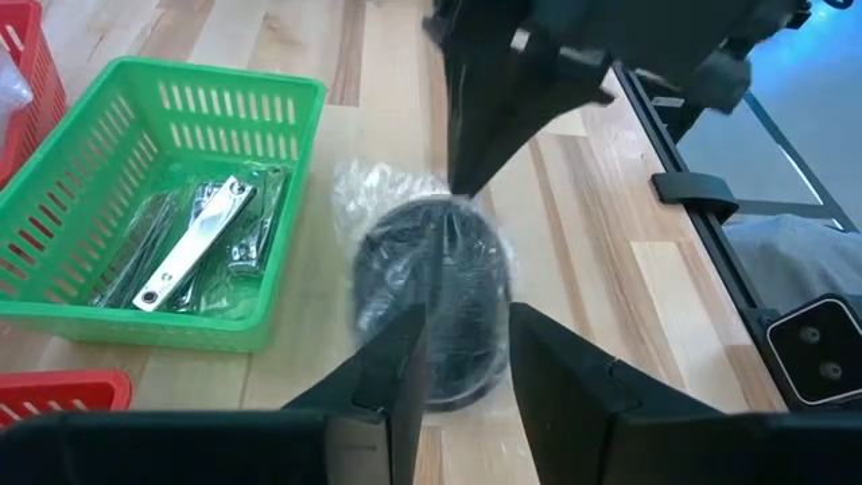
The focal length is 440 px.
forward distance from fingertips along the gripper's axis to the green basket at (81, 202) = 10 cm
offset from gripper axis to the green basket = 18 cm to the left, 1 cm up
